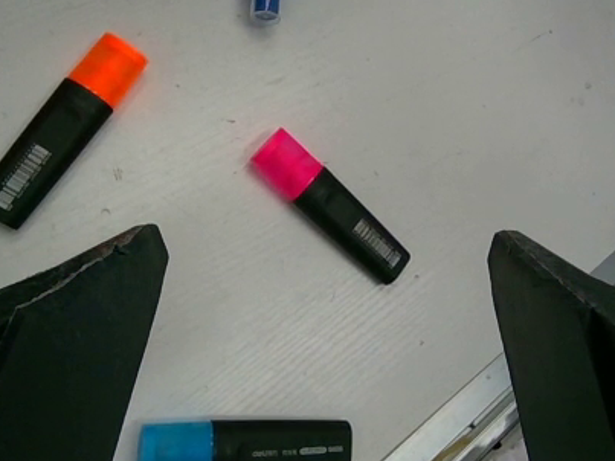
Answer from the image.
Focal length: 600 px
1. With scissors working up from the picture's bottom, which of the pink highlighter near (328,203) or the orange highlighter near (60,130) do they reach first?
the pink highlighter
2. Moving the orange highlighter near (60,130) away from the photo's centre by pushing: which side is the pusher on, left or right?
right
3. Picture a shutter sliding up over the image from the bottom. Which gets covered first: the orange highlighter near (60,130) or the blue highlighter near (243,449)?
the blue highlighter
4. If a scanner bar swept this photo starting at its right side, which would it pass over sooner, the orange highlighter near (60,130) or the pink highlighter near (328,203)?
the pink highlighter
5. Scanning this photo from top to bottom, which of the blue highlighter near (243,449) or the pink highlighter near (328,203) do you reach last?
the blue highlighter
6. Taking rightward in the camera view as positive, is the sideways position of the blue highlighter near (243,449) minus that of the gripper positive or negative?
negative
